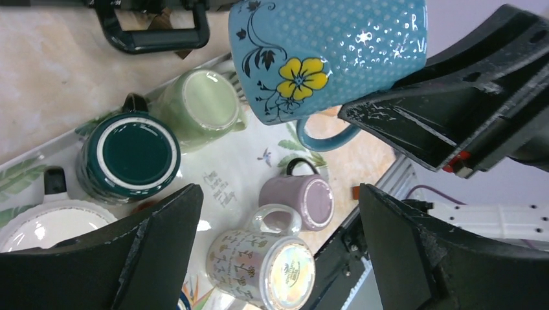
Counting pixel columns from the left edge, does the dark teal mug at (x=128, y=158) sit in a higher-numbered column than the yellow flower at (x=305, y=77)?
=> no
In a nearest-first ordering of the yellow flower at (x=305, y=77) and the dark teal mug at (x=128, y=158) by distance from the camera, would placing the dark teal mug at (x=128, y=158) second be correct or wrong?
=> correct
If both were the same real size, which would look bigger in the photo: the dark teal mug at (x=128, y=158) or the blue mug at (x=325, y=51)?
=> the blue mug
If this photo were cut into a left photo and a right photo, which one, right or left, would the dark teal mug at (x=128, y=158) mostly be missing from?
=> right
